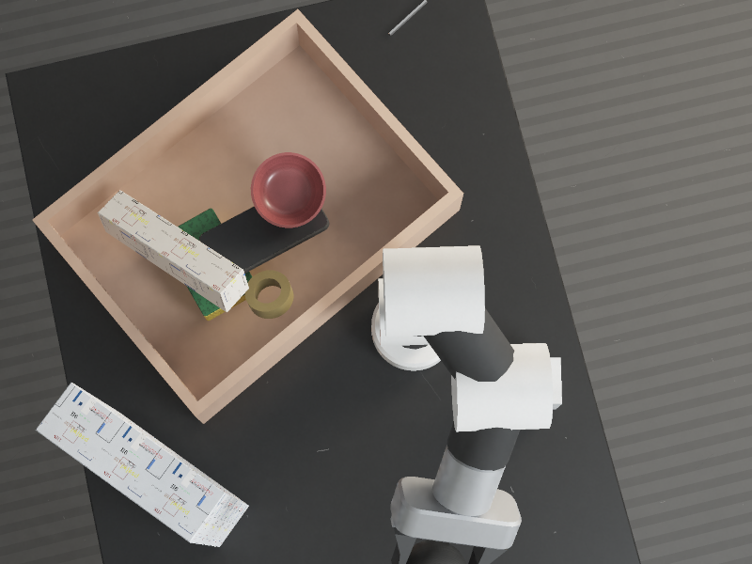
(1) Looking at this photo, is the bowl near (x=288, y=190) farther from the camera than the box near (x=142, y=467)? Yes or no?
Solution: yes
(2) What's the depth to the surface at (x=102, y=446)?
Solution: 134 centimetres
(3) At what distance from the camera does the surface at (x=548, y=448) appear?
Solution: 161 centimetres
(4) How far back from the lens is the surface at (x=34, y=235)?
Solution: 263 centimetres
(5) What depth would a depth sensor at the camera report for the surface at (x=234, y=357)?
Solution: 163 centimetres
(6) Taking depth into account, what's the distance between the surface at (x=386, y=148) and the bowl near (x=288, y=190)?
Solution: 15 centimetres
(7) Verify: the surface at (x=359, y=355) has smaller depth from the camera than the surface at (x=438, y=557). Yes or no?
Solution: no
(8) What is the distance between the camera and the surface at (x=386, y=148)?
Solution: 168 centimetres
